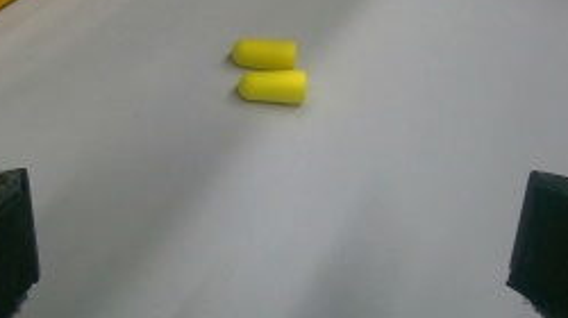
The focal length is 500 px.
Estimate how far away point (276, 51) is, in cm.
19.1
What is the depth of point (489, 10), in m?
0.23
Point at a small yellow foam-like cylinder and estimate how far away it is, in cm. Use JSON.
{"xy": [273, 87], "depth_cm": 18.2}
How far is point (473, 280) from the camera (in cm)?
15.5
